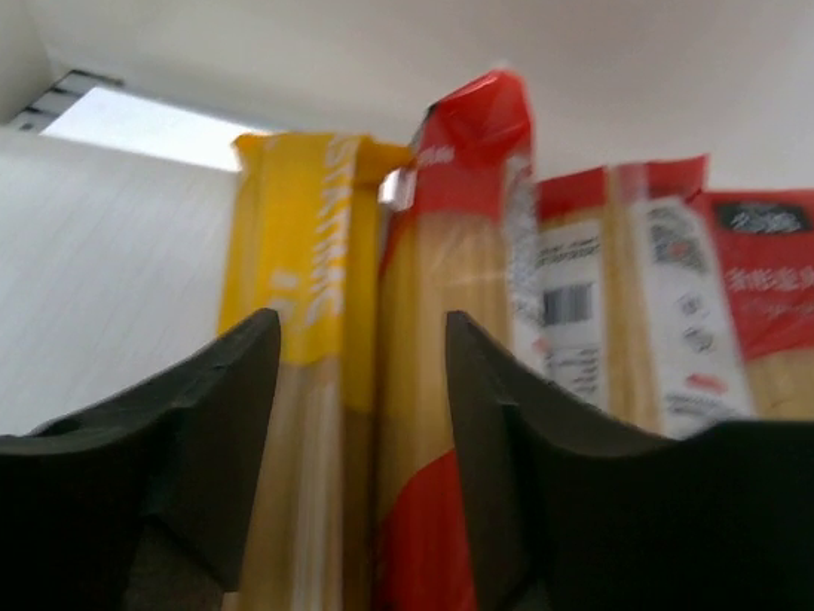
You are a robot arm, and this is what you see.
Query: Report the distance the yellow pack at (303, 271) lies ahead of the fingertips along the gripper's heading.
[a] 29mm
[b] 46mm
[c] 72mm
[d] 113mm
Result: b
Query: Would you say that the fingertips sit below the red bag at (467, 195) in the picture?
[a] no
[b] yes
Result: b
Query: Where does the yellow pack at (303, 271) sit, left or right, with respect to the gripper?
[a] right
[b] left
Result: b
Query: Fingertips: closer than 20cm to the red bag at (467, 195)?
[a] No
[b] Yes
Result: b
